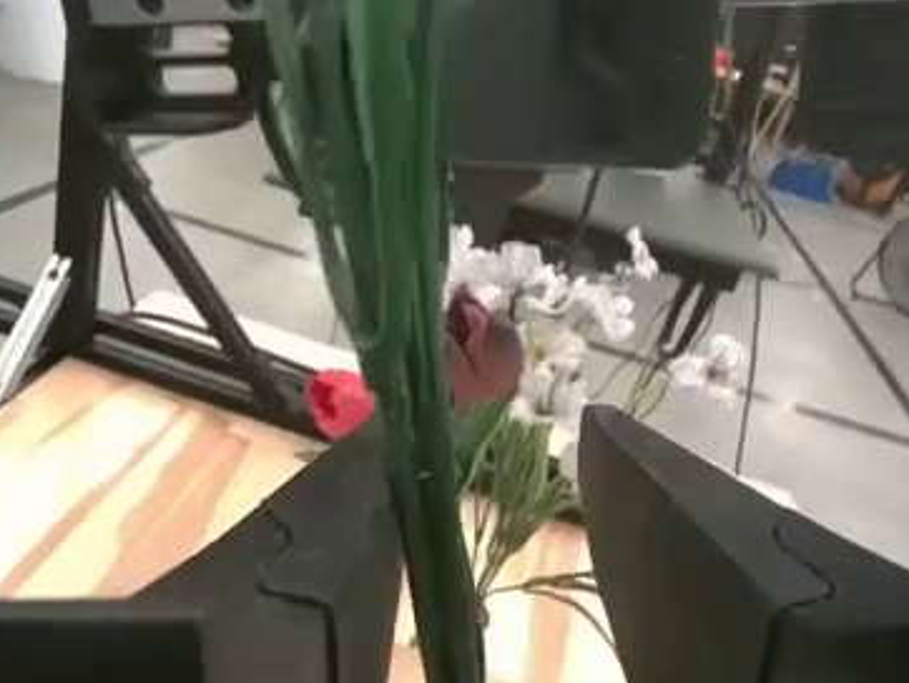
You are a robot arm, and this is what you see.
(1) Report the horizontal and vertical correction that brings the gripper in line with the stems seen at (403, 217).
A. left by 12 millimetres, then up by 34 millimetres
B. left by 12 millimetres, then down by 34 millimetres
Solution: A
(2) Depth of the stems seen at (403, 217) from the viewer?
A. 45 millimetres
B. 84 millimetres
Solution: B
